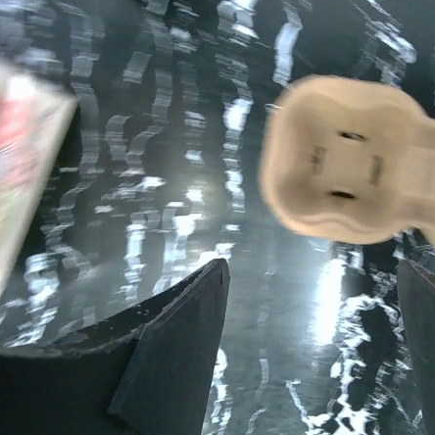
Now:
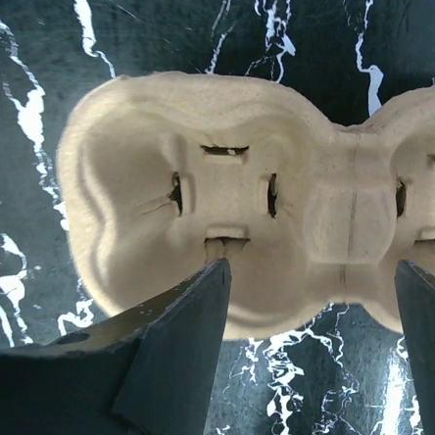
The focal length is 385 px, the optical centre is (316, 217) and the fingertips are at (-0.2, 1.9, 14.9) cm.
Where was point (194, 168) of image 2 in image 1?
[333, 145]
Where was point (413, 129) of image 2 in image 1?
out of view
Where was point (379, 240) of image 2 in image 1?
out of view
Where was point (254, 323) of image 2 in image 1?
[357, 230]
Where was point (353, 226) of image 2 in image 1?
[431, 173]
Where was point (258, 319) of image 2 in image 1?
[360, 228]
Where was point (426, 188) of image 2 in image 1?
out of view
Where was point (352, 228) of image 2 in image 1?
[429, 175]
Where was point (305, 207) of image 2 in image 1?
[401, 161]
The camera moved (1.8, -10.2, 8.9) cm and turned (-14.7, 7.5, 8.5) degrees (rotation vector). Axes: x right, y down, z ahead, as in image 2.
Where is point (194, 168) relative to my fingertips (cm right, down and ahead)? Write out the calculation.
In image 1: (333, 145)
Lens distortion: small
Without the rotation = (333, 145) rotated by (14.7, -7.5, -8.5) degrees = (262, 37)
Shift in y = 37 - 168 = -131 px
Pixels from centre = 37 - 217 = -180 px
Depth = (focal length · move down - pixels from centre · move ahead) / shift = (385 · (-10.2) - (-180) · 8.9) / (-131) = (-3927 - (-1602)) / (-131) = -2325 / (-131) = 17.7 cm
Right of the camera = (x - centre x) · depth / focal length = (194 - 316) · 17.7 / 385 = -5.6 cm
Down from the camera = (y - centre y) · depth / focal length = (168 - 217) · 17.7 / 385 = -2.3 cm
Offset = (right, down, depth) - fingertips = (-5.6, -2.3, 17.7) - (-0.2, 1.9, 14.9) = (-5.4, -4.2, 2.8) cm
Is that point where the fingertips would close? no
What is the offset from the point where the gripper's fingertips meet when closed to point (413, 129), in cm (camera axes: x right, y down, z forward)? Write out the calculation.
In image 1: out of view, so can't triangulate
Depth ≈ 14.4 cm
Right of the camera = (x - centre x) · depth / focal length = (413 - 316) · 14.4 / 385 = 3.6 cm
Down from the camera = (y - centre y) · depth / focal length = (129 - 217) · 14.4 / 385 = -3.3 cm
Offset = (right, down, depth) - fingertips = (3.6, -3.3, 14.4) - (-0.2, 1.9, 14.9) = (3.8, -5.2, -0.5) cm
Is that point where the fingertips would close? no
